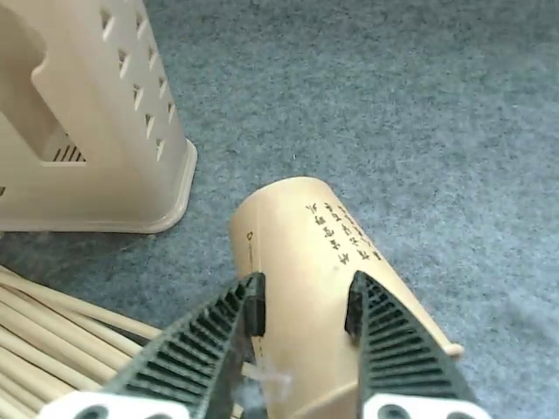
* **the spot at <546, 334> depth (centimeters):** 18.4
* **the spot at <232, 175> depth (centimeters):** 24.4
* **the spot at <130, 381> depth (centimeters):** 7.9
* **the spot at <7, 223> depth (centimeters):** 22.4
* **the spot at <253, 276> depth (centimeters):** 12.6
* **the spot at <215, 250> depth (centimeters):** 21.6
